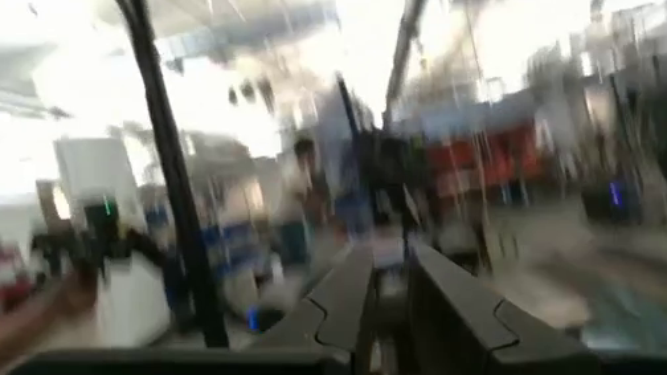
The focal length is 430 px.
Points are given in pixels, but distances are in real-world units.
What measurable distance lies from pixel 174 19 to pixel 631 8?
3.846 meters

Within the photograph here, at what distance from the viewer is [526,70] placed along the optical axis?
388.1cm

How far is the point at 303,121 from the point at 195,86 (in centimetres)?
108.8

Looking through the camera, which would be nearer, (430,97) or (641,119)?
(641,119)

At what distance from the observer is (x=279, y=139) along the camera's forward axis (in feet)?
14.245

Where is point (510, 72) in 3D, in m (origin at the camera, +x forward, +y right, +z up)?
(3.936, 1.646, 1.072)

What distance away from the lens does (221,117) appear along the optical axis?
4241 mm

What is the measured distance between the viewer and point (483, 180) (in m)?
4.068

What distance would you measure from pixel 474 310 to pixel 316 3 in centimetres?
410.1

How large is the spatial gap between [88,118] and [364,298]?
449.9cm

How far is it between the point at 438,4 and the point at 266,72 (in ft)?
5.886

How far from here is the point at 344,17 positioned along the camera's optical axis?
3.905 m

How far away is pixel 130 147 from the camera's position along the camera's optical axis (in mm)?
3759

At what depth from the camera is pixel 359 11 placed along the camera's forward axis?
3870mm

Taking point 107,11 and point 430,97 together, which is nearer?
point 107,11

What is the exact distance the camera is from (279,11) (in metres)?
3.854

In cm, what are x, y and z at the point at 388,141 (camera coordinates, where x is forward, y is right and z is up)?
(85.0, 10.9, 9.2)

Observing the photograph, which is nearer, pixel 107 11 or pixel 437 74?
pixel 107 11

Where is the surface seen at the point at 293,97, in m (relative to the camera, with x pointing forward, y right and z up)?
(4.327, -0.401, 0.901)

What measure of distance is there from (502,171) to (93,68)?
12.594 ft

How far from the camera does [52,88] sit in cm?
384.4
